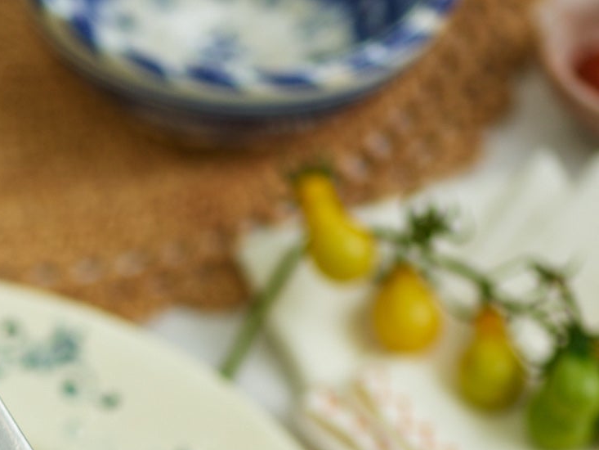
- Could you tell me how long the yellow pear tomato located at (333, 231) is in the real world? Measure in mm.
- 37 mm
